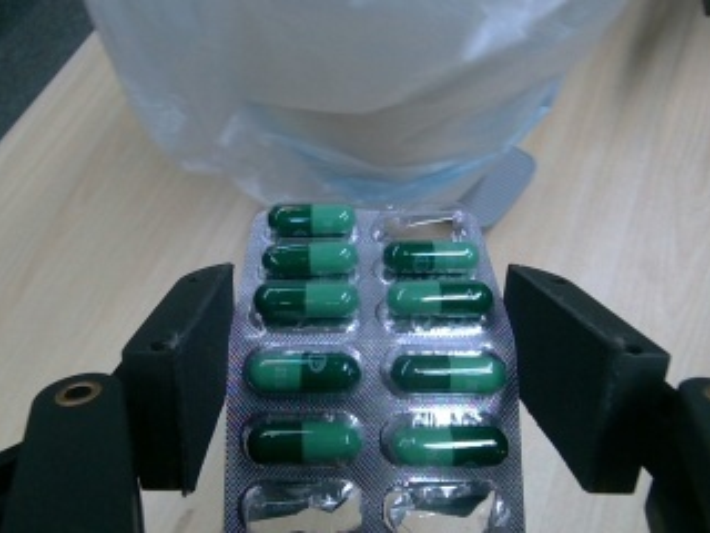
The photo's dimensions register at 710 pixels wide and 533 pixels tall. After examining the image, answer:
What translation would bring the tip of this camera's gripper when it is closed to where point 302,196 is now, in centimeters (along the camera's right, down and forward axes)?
(-3.1, -4.5, 14.4)

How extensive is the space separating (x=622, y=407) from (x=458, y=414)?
2.4 centimetres

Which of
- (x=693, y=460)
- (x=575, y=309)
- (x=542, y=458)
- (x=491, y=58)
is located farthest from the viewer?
(x=542, y=458)

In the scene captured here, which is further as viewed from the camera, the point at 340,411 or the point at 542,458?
the point at 542,458

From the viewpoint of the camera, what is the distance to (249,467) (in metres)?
0.08

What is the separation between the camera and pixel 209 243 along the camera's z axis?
0.35 metres

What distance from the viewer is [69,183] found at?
0.38 m

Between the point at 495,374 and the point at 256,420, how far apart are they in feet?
0.13

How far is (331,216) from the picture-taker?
0.313 ft

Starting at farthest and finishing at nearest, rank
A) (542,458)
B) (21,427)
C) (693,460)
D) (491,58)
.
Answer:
(21,427)
(542,458)
(491,58)
(693,460)

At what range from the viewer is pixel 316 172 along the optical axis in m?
0.24

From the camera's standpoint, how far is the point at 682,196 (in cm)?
34.0

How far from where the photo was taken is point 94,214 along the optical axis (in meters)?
0.36

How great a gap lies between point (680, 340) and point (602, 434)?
28.2 centimetres

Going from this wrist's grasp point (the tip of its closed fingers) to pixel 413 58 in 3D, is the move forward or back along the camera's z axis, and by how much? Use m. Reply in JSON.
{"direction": "forward", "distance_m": 0.040}

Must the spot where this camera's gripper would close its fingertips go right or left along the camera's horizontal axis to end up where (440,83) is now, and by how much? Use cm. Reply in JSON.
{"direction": "right", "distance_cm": 2.6}

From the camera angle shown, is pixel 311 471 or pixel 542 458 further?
pixel 542 458

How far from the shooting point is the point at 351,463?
77 millimetres

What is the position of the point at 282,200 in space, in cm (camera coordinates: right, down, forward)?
(-4.0, -3.6, 26.2)

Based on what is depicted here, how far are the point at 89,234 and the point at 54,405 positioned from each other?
0.34 meters

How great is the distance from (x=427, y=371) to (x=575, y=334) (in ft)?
0.08

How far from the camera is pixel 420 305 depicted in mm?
87

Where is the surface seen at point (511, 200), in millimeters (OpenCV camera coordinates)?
(100, -42, 316)

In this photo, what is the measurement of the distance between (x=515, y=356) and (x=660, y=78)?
38.9 cm

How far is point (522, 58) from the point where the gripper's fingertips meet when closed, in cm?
11.1

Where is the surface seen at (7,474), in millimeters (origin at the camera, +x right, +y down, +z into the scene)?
(-45, 27, 59)

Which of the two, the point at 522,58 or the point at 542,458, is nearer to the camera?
the point at 522,58
